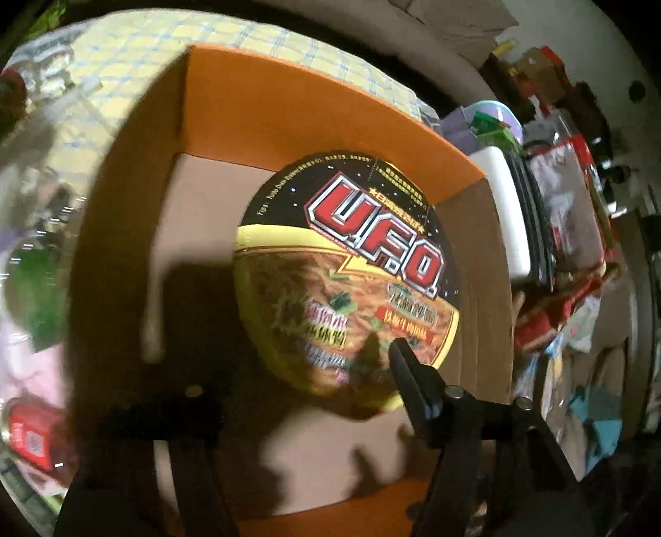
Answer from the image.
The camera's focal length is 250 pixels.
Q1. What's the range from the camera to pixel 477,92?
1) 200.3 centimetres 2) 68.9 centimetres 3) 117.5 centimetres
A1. 2

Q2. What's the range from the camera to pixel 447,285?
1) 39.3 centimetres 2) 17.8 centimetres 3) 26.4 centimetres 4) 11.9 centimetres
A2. 2

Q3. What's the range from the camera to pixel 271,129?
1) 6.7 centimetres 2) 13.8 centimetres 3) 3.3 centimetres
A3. 2

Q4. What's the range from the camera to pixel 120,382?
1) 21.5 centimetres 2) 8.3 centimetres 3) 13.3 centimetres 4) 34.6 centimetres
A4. 2

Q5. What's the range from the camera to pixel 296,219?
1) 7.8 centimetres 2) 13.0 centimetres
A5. 2

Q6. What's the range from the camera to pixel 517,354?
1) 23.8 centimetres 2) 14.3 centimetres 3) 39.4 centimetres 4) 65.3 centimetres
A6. 1

